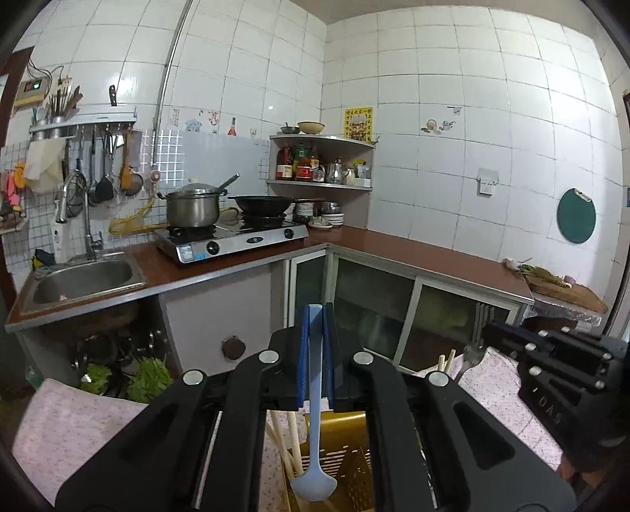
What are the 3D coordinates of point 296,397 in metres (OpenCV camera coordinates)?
(-0.005, 0.043, 0.063)

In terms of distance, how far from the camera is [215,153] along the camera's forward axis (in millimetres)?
1273

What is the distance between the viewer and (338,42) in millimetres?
1588

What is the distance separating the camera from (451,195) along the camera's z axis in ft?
4.513

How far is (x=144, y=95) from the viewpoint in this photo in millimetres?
814

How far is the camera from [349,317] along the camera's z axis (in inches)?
55.24

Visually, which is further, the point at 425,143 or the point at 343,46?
the point at 343,46

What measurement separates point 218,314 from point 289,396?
999 millimetres

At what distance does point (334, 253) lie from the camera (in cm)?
133.4

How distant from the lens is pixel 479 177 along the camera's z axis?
1.230 m

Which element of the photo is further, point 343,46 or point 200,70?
point 343,46

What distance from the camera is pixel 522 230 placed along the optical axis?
1.099 metres

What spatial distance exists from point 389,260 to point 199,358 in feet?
3.212

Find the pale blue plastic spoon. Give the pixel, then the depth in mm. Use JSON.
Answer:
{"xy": [315, 425], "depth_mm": 111}

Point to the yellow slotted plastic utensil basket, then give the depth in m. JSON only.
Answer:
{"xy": [347, 445], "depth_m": 0.169}

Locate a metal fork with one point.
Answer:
(471, 357)

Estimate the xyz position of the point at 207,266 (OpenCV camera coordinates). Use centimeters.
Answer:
(-39.8, 5.6, 84.6)

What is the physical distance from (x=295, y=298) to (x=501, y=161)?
1.504 meters

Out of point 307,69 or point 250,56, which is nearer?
point 250,56

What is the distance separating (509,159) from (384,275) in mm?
1108
